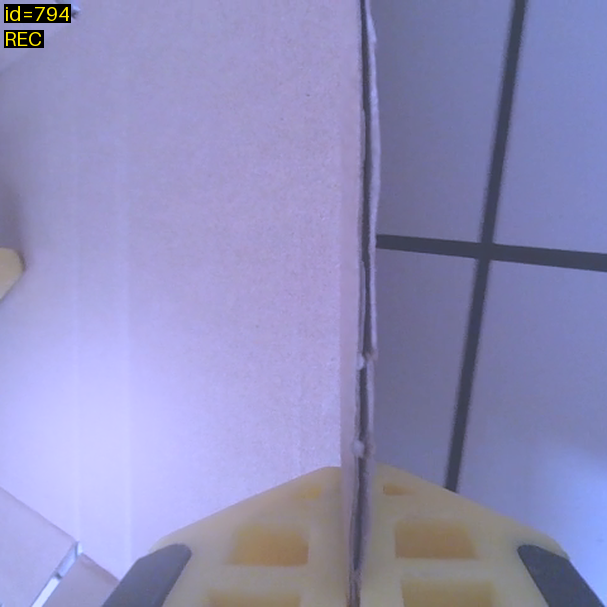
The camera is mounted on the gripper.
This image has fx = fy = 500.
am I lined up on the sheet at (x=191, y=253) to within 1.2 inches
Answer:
No.
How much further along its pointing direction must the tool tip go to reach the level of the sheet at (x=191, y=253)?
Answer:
Around 4.5 inches.
